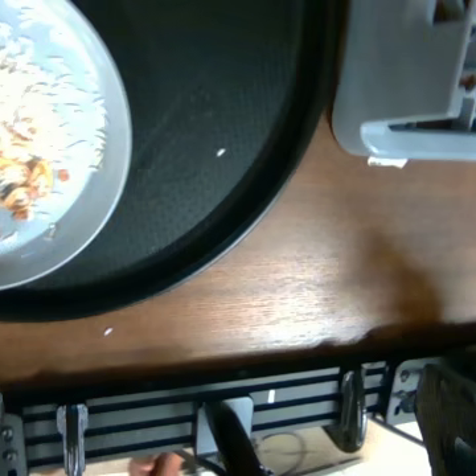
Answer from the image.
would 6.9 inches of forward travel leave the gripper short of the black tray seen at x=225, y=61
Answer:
Yes
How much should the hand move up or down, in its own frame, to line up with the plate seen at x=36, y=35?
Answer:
Up 7.0 centimeters
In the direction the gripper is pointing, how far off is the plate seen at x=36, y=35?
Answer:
19.1 centimeters
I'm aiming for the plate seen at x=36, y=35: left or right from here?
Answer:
Left
